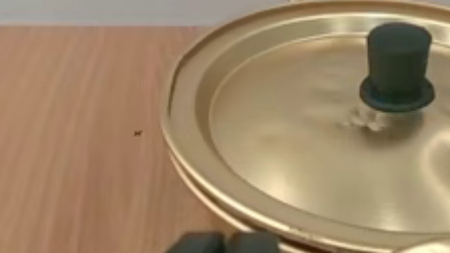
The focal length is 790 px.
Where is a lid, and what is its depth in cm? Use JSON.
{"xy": [354, 125], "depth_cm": 27.0}
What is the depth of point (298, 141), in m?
0.263
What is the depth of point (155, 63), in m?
0.446
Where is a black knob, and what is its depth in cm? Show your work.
Location: (394, 85)
Edges: (396, 23), (396, 111)
Span in pixels = 111 − 23 = 88 px
Physical span ≈ 3.2 cm
Depth = focal length × physical span ÷ span in pixels = 790 × 3.2 ÷ 88 = 28.7 cm
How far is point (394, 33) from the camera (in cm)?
27.8
